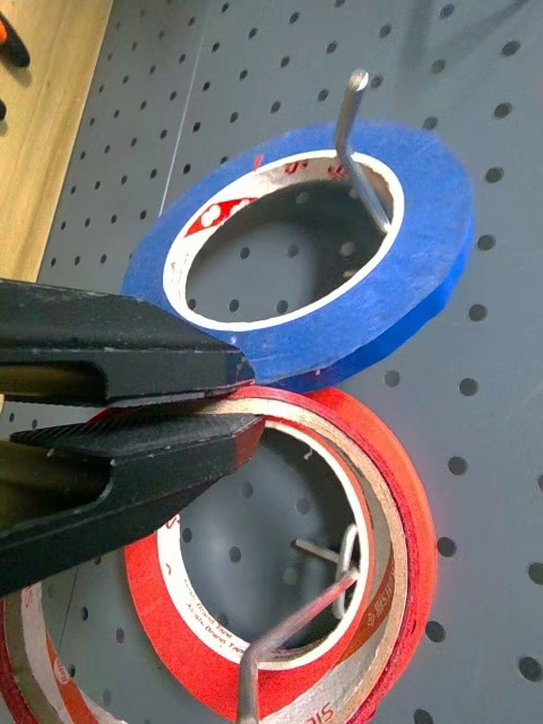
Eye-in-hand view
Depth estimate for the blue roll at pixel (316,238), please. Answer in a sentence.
The camera's distance to the blue roll at pixel (316,238) comes out to 16.8 cm.
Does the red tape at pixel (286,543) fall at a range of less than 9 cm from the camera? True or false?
False.
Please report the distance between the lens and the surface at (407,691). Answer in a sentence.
The camera sees the surface at (407,691) at a depth of 12.1 cm.
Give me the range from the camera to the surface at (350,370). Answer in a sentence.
From the viewpoint of this photo, the surface at (350,370) is 11.7 cm away.
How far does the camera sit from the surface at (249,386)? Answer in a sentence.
The camera is separated from the surface at (249,386) by 9.3 cm.
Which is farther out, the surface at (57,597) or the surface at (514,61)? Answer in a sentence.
Between the surface at (57,597) and the surface at (514,61), the more distant from the lens is the surface at (57,597).
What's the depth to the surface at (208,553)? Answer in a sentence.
Seen from the camera, the surface at (208,553) lies at a depth of 16.1 cm.
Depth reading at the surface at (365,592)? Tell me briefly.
The depth of the surface at (365,592) is 11.3 cm.
